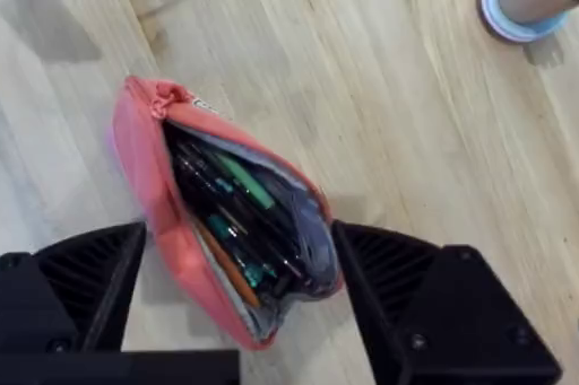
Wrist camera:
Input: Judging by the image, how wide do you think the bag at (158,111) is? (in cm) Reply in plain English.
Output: From the image, the width of the bag at (158,111) is estimated at 10.5 centimeters.
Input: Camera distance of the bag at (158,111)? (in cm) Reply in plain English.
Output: In this image, the depth of the bag at (158,111) is roughly 26.4 centimeters.
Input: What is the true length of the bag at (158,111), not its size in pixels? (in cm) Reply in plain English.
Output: The object referred to as the bag at (158,111) is roughly 21.2 centimeters long.
